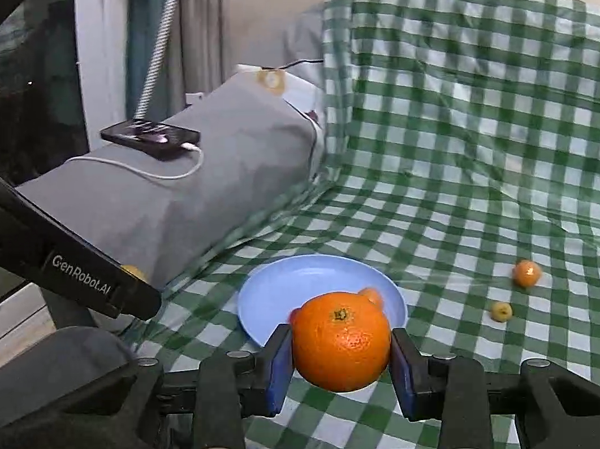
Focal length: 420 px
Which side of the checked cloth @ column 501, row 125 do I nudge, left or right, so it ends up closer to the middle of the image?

Right.

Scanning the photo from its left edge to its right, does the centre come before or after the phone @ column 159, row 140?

After.

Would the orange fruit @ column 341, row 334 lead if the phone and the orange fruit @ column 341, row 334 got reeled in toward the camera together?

Yes.

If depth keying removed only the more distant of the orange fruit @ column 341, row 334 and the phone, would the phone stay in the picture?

No.

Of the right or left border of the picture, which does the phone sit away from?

Right.

